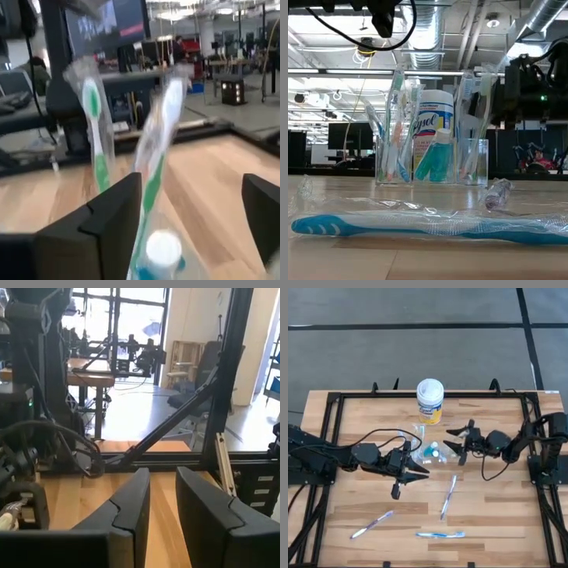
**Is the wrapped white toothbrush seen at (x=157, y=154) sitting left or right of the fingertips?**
left

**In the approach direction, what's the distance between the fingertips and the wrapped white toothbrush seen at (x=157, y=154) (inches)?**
about 3.2 inches

